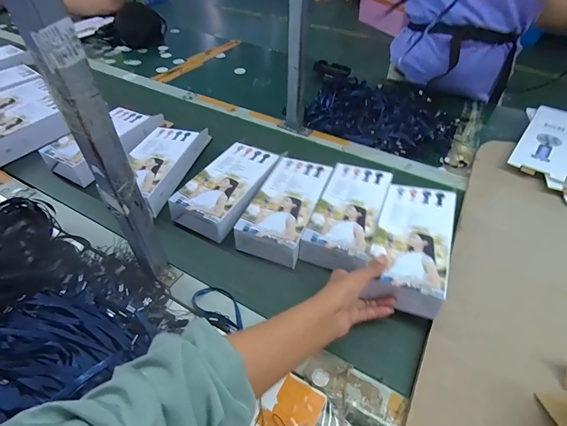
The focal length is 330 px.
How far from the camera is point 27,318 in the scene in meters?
0.378

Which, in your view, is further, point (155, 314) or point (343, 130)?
point (343, 130)

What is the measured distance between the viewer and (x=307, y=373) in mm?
392

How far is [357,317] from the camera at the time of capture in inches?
16.19

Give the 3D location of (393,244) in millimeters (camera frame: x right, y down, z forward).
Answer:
(149, 43, 445)

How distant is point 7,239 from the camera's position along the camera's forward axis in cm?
43.6

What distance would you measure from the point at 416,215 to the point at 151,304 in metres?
0.390

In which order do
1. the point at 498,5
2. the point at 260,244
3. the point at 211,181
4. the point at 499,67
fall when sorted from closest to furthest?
the point at 260,244 < the point at 211,181 < the point at 498,5 < the point at 499,67

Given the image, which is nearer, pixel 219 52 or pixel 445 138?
pixel 445 138

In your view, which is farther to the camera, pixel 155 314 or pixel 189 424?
pixel 155 314

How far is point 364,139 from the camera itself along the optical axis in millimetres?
727

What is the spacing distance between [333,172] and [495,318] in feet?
1.106

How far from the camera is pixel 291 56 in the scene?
0.639m

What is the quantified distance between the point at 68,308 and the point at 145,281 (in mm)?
95

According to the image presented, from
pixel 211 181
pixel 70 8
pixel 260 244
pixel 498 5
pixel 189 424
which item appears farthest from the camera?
pixel 70 8

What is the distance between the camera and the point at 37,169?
2.142 ft

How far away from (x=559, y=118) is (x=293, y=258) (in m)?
0.698

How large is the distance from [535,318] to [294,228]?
0.373 metres

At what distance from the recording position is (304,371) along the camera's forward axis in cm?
39.4

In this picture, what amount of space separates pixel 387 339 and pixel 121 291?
0.356 m

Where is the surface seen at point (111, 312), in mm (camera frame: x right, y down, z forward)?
(-213, 123, 408)

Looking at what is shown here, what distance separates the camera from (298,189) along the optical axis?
0.540 meters

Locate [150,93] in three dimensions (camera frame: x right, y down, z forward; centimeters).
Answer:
(-28.1, -25.3, 69.4)
